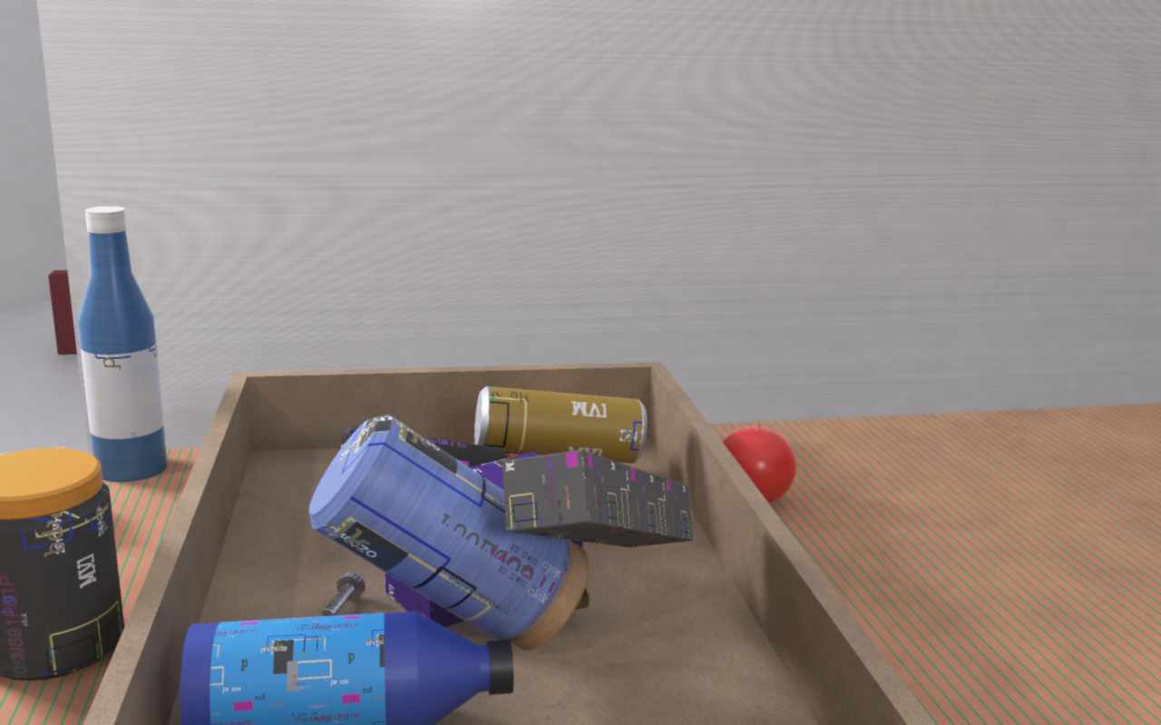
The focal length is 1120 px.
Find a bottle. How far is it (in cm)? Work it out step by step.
Position in the image: (336, 671)
Opposite edges: (181, 668), (512, 668)
Size in the image = 512 - 181 = 331 px
True size ≈ 17.7 cm
Depth = focal length * true size / size in the image = 1120 * 17.7 / 331 = 59.9 cm
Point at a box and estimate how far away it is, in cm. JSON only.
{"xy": [594, 501], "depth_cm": 58.7}
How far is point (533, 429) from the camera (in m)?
0.883
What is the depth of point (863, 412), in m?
1.578
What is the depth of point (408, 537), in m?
0.609
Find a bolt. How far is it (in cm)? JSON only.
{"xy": [346, 591], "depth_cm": 76.6}
